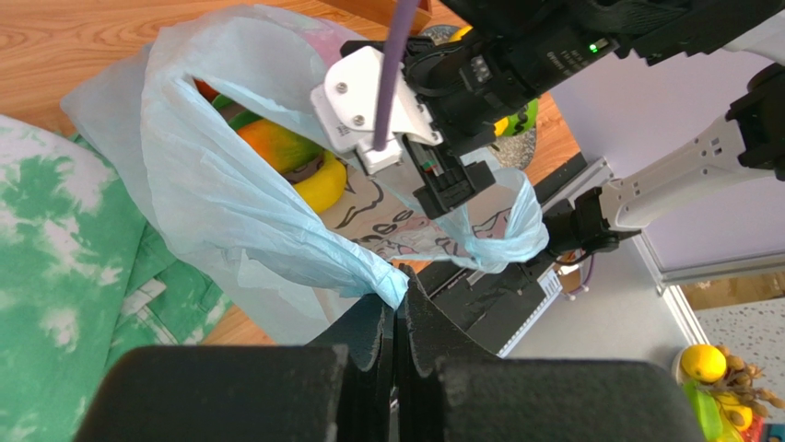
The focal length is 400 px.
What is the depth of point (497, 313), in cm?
56.1
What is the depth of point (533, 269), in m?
0.620
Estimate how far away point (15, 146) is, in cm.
29.9
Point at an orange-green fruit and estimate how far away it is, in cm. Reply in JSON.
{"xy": [704, 366], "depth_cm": 72.7}
